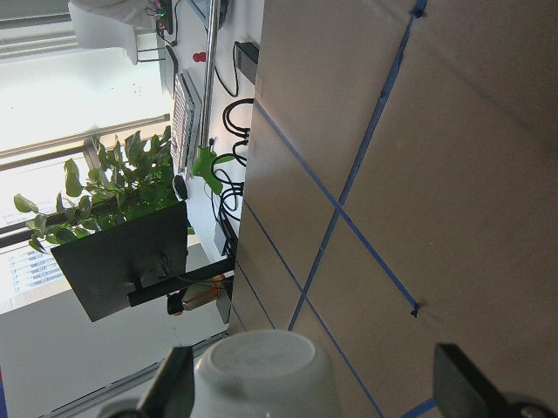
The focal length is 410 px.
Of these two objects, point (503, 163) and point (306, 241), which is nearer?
point (503, 163)

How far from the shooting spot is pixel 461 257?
37.4 centimetres

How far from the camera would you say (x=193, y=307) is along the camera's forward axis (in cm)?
141.4

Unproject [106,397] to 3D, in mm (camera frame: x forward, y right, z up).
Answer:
(1217, -524, -569)

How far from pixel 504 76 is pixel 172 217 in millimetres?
861

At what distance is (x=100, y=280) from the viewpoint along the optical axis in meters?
1.06

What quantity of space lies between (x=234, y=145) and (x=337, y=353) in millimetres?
434

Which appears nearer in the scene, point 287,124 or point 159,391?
point 159,391

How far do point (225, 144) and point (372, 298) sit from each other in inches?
23.94

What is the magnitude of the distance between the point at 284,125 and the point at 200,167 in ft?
1.33

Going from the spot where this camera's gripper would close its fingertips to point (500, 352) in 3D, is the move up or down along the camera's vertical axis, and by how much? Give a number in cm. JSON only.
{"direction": "down", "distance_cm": 7.4}

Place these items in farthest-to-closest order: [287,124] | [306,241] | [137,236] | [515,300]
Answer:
[137,236] > [306,241] > [287,124] > [515,300]

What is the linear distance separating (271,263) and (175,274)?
551 mm

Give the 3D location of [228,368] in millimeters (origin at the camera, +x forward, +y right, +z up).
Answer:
(156, -20, -61)

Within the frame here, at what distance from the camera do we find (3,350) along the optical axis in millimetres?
2231

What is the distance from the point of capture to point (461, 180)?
1.138 feet

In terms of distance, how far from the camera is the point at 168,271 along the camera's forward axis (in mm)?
1202

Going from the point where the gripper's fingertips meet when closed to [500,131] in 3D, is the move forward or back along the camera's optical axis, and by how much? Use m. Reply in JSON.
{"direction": "forward", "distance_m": 0.142}

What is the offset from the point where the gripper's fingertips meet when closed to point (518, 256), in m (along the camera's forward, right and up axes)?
(0.162, 0.177, 0.020)

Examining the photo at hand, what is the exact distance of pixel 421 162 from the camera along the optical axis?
0.38 meters

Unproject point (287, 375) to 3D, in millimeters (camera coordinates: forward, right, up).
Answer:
(151, 2, -62)

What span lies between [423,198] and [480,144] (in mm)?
85

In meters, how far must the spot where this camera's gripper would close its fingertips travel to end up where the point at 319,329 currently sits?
0.56

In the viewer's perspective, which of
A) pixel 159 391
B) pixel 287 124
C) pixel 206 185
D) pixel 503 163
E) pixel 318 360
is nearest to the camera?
pixel 159 391

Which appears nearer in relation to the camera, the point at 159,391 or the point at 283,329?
the point at 159,391

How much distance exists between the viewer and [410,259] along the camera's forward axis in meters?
0.44

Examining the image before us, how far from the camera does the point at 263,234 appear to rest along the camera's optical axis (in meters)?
0.79
